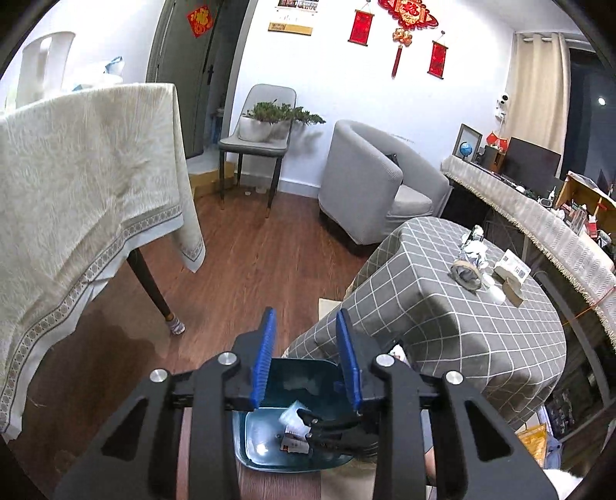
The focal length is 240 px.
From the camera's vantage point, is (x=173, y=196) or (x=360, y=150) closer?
(x=173, y=196)

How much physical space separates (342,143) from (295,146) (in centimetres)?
58.6

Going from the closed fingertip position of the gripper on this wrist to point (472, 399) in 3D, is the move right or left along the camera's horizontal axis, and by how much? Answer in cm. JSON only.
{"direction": "right", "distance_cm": 5.2}

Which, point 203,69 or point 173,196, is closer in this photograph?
point 173,196

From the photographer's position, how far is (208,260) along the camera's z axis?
3.326 ft

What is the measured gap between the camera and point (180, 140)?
37.6 centimetres

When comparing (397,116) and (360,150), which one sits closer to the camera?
(360,150)

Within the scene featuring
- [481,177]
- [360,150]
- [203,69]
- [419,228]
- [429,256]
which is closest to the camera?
[429,256]

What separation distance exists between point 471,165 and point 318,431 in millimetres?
1786

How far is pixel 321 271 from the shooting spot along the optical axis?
1.13 meters

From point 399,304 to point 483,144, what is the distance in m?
2.06

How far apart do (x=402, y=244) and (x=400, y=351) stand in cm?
22.8

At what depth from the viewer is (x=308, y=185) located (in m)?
1.79

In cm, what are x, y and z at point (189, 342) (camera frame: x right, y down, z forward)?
(-38.3, 28.7, 67.5)

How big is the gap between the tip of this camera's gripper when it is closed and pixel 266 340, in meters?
0.04

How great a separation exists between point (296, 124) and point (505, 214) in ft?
4.95

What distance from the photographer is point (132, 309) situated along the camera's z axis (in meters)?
0.69

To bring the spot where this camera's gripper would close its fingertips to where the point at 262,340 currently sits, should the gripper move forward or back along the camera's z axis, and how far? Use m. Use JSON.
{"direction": "back", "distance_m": 0.039}

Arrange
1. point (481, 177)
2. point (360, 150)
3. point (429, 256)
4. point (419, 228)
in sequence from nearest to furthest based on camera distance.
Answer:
point (429, 256)
point (419, 228)
point (360, 150)
point (481, 177)

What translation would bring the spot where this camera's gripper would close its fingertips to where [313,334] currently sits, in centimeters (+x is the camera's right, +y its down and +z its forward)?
(1.5, 13.1, 34.6)

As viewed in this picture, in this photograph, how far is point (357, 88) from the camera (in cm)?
135.4

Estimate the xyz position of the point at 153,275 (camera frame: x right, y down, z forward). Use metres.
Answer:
(-0.648, 0.090, 0.856)

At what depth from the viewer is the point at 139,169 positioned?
0.30m

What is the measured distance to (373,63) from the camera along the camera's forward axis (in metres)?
1.22

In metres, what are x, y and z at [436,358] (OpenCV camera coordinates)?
(0.182, 0.144, 0.271)

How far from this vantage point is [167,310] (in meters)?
0.62

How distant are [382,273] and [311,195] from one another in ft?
5.05
